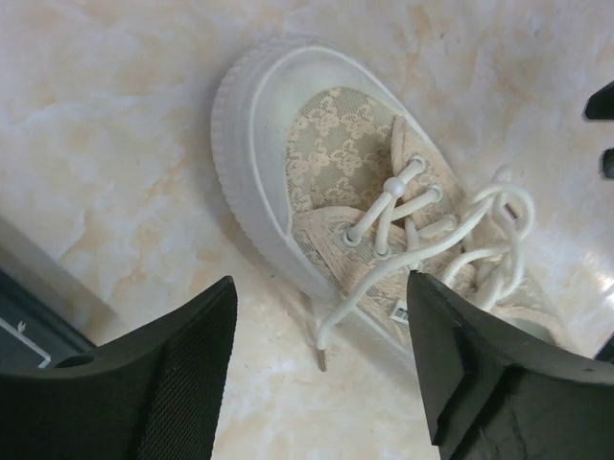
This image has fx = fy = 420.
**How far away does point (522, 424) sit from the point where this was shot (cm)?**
6.7 centimetres

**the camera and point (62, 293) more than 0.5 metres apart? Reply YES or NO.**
NO

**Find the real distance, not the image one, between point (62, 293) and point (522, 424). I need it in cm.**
20.2 centimetres

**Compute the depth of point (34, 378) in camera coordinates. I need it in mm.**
48 millimetres

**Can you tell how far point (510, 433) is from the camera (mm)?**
71 millimetres

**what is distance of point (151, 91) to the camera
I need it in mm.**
203 millimetres

